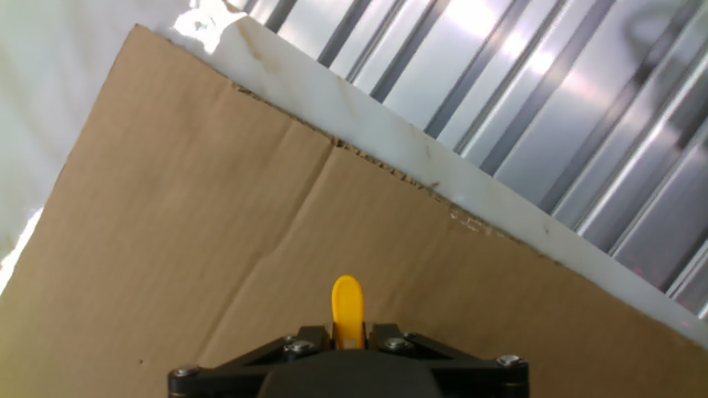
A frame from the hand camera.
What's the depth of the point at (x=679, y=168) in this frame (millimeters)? 282 millimeters
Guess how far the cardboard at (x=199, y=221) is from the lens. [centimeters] 31.5 centimeters
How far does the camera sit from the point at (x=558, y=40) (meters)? 0.290 meters
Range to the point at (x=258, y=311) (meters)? 0.312 meters
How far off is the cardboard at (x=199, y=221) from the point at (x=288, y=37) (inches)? 5.1 inches
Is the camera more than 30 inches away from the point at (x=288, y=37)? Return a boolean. False
